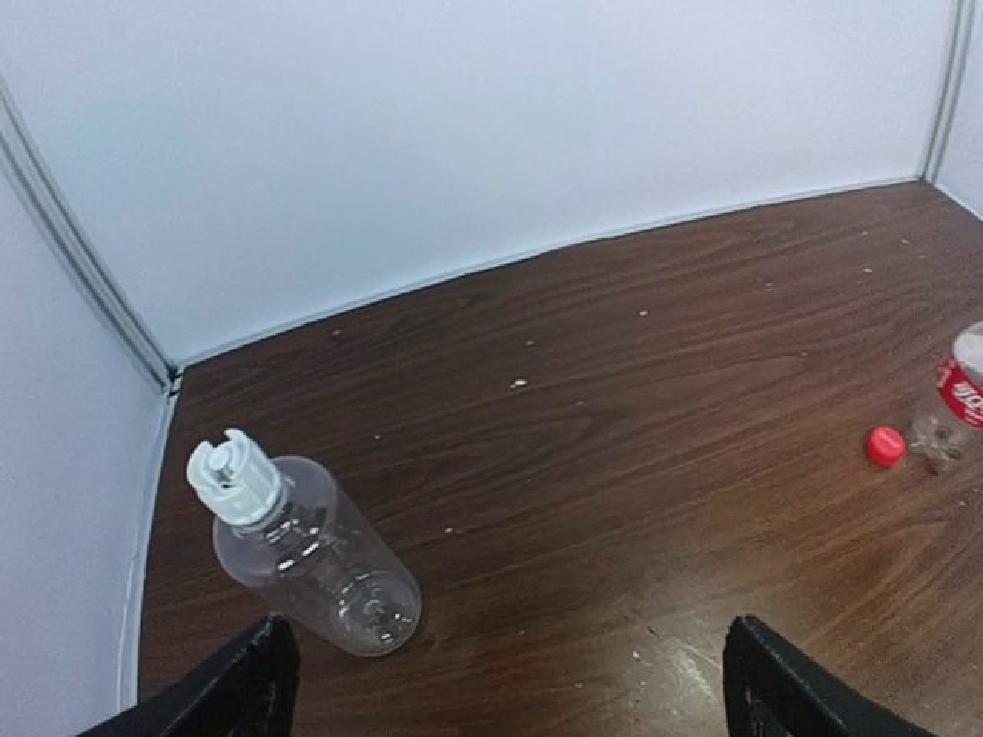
Input: Would the bottle near column 292, row 538 take up less of the picture if it were relocated to the red cap near column 885, row 444's position?
Output: yes
Input: To line the white cap near column 234, row 476 up vertically with the red cap near column 885, row 444 in the picture, must the white cap near column 234, row 476 slide to the right?
Output: yes
Input: First claim: the white cap near column 234, row 476 is not nearer the camera than the red cap near column 885, row 444. Second claim: the red cap near column 885, row 444 is not nearer the camera than the white cap near column 234, row 476. Which is mistaken, the first claim or the second claim?
Output: the first claim
Input: If I pad the canvas so the white cap near column 234, row 476 ends up centred, which side needs no padding, left or right?
Output: right
Input: When the bottle near column 292, row 538 and the red cap near column 885, row 444 are slid together sideways, which edge of the bottle near column 292, row 538 makes contact, right or left?
Output: right
